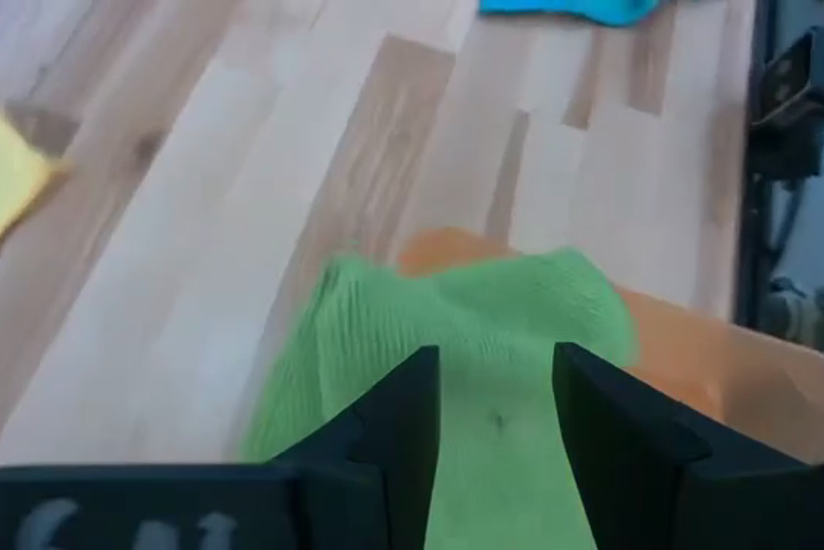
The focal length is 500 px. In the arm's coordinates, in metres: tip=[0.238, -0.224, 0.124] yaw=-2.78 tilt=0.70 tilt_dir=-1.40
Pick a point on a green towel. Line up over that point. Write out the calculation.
Green towel: pixel (499, 434)
Going straight down, the gripper lands at: (463, 388)
Gap right in the image ≈ 0.014 m
Gap up in the image ≈ -0.013 m
Image right, in the arm's axes = (cos(yaw), sin(yaw)) = (cos(-2.78), sin(-2.78)) = (-0.935, -0.354)
Image up, in the arm's axes = (-sin(yaw), cos(yaw)) = (0.354, -0.935)
Move = gap right × image right + gap up × image up = 0.014 × (-0.935, -0.354) + (-0.013) × (0.354, -0.935) = (-0.018, 0.007) m
Target = tip + move = (0.238, -0.224) + (-0.018, 0.007) = (0.220, -0.217) m
Length of the move = √((-0.018)² + 0.007²) = 0.019 m
Lined up already (within 0.02 m)? 0.019 < 0.02, so yes
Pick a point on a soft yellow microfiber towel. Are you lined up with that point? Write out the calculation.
Soft yellow microfiber towel: pixel (5, 173)
Going straight down, the gripper lands at: (463, 388)
Gap right in the image ≈ -0.212 m
Gap up in the image ≈ 0.112 m
Image right, in the arm's axes = (cos(yaw), sin(yaw)) = (cos(-2.78), sin(-2.78)) = (-0.935, -0.354)
Image up, in the arm's axes = (-sin(yaw), cos(yaw)) = (0.354, -0.935)
Move = gap right × image right + gap up × image up = -0.212 × (-0.935, -0.354) + 0.112 × (0.354, -0.935) = (0.238, -0.030) m
Target = tip + move = (0.238, -0.224) + (0.238, -0.030) = (0.476, -0.254) m
Length of the move = √(0.238² + (-0.030)²) = 0.240 m
Lined up (within 0.02 m)? 0.240 ≥ 0.02, so no
